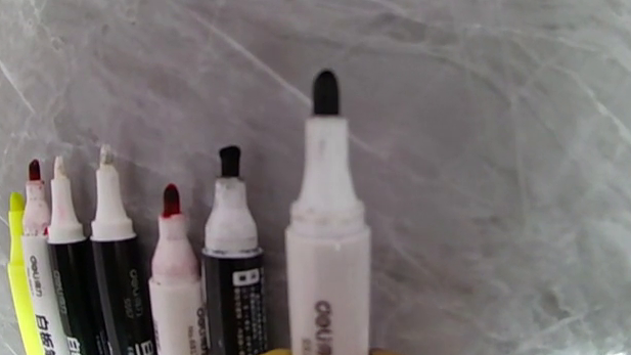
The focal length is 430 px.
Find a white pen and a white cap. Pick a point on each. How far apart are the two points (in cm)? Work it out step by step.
White pen: pixel (326, 234), depth ≈ 6.7 cm
White cap: pixel (110, 224), depth ≈ 10.7 cm
Gap across the image ≈ 6.2 cm
Depth gap = 10.7 − 6.7 = 4.0 cm
Total distance = √(gap across the image² + depth gap²) = √(6.2² + 4.0²) = 7.4 cm
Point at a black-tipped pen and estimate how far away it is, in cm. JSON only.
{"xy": [324, 92], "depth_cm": 7.4}
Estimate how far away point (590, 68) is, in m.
0.091
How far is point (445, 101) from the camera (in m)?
0.099
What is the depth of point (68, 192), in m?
0.115
